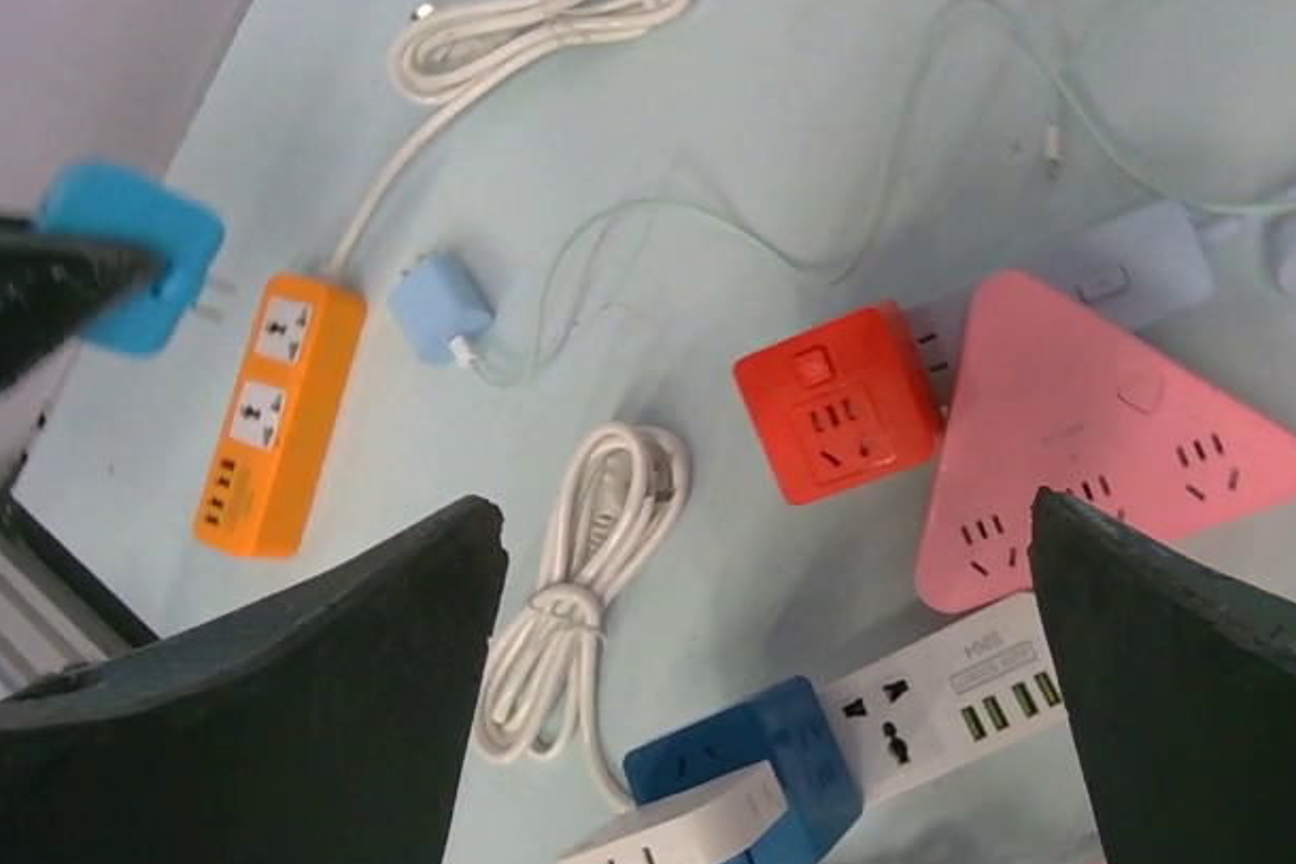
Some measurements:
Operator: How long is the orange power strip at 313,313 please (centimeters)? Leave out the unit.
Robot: 15.7
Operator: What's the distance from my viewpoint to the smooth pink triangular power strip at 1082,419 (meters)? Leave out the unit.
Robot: 0.337
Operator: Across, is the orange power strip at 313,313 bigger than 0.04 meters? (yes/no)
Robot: Yes
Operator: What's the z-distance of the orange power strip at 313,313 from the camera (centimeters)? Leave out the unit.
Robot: 50.8
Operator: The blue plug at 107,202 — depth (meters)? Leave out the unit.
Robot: 0.327
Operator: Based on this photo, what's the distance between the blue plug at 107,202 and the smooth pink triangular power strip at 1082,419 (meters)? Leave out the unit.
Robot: 0.364
